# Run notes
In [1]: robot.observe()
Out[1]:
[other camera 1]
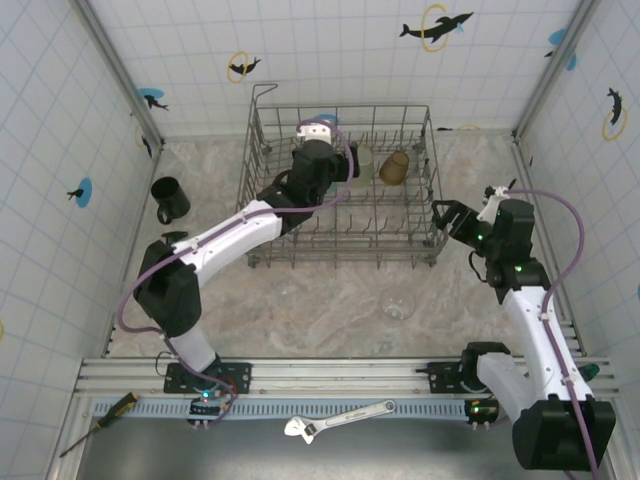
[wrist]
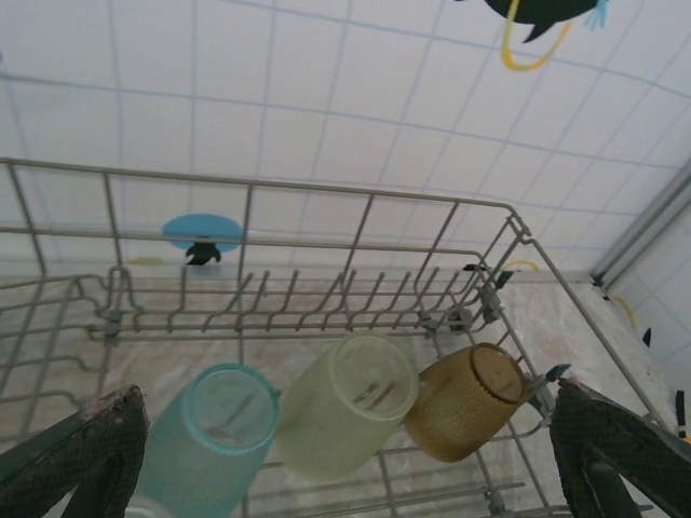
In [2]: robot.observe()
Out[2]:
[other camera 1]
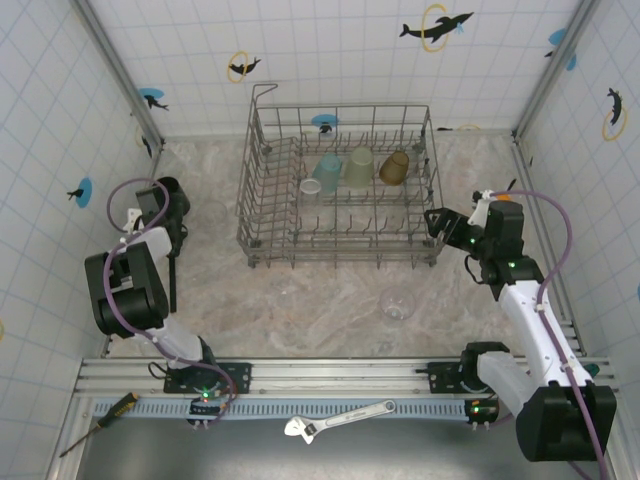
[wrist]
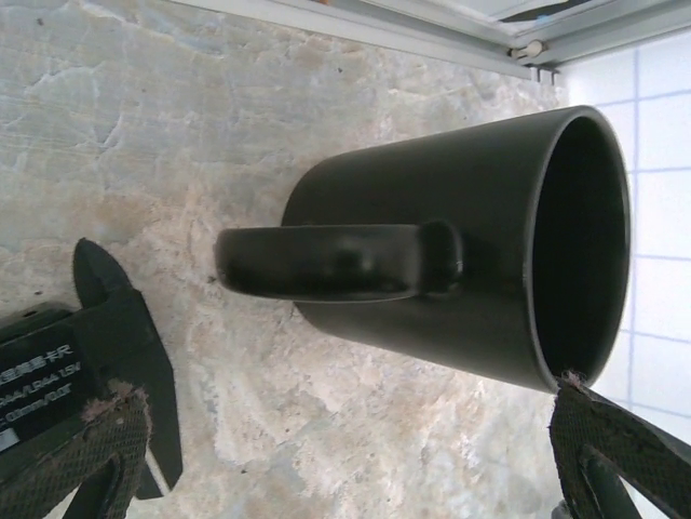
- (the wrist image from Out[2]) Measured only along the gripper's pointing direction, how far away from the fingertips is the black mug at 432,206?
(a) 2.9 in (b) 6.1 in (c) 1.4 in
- (c) 1.4 in
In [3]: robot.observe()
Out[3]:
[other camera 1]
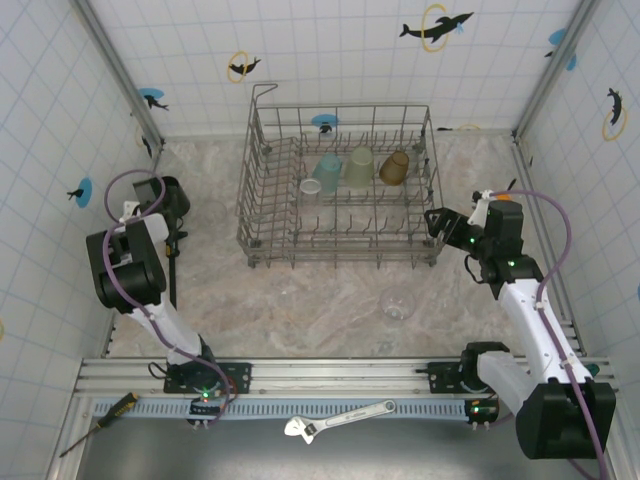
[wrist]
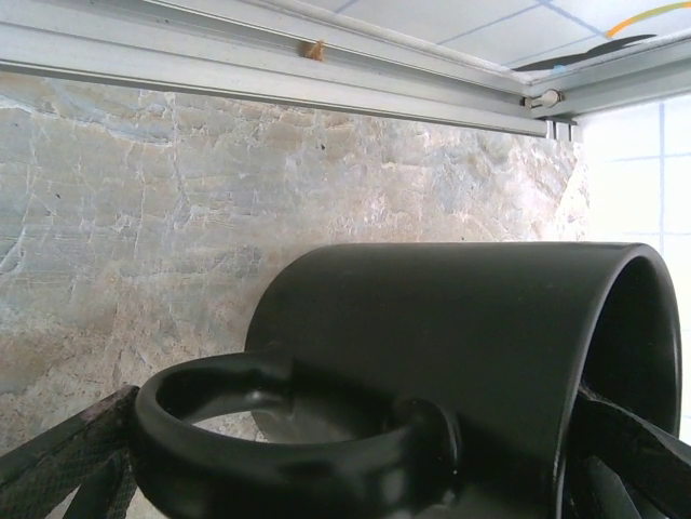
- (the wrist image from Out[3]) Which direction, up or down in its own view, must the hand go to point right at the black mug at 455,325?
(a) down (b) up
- (b) up
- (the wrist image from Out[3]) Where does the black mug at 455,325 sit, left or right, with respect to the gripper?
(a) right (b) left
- (a) right
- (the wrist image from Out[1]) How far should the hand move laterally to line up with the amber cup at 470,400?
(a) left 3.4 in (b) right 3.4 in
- (b) right 3.4 in
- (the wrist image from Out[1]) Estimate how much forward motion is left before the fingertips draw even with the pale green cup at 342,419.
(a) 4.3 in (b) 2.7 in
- (a) 4.3 in
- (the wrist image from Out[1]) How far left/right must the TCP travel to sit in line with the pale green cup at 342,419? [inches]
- left 0.1 in
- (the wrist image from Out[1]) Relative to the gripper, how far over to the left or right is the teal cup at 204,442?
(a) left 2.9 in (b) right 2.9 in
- (a) left 2.9 in
